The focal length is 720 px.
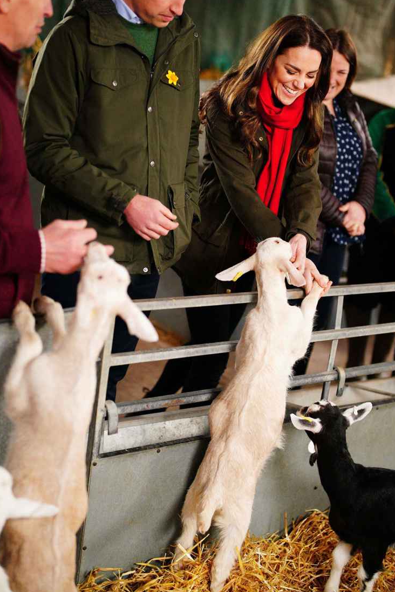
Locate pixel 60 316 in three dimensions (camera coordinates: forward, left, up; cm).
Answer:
(157, 30, -4)

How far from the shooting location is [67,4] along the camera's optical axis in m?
4.28

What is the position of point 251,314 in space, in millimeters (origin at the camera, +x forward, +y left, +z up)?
(2092, -156, -54)

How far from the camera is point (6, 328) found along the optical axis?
1547 mm

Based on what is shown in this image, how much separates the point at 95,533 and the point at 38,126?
3.76 ft

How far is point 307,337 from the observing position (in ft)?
7.04

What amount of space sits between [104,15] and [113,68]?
0.14 metres

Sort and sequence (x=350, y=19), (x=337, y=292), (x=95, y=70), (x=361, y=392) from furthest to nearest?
1. (x=350, y=19)
2. (x=361, y=392)
3. (x=337, y=292)
4. (x=95, y=70)

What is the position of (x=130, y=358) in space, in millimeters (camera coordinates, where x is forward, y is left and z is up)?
(1919, 178, -166)

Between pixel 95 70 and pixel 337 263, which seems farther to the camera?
pixel 337 263

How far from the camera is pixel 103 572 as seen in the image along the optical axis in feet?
6.99

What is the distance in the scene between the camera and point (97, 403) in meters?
1.91

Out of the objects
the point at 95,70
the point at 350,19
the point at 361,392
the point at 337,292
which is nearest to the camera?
the point at 95,70

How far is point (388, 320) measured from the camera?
4.14 m

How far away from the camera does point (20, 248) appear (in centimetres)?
143

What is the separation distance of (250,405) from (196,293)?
2.21ft

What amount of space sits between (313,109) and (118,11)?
789mm

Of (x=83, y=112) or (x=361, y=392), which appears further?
(x=361, y=392)

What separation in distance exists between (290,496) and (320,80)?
145cm

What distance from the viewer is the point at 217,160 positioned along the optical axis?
2.46 metres

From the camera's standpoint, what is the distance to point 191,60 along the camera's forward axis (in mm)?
2192

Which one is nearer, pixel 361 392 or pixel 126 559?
pixel 126 559

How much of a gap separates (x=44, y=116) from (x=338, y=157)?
157 centimetres
